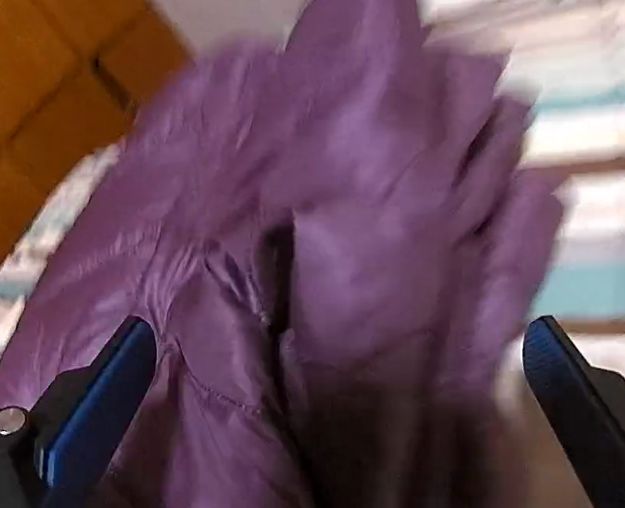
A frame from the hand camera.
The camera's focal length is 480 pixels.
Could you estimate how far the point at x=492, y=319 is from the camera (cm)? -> 16.0 cm
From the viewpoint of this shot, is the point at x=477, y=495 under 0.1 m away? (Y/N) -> N
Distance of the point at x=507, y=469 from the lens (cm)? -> 13.5 cm
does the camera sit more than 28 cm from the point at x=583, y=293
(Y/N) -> N
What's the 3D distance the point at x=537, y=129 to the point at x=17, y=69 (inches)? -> 55.8 in
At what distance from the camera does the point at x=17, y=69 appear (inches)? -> 44.9 in
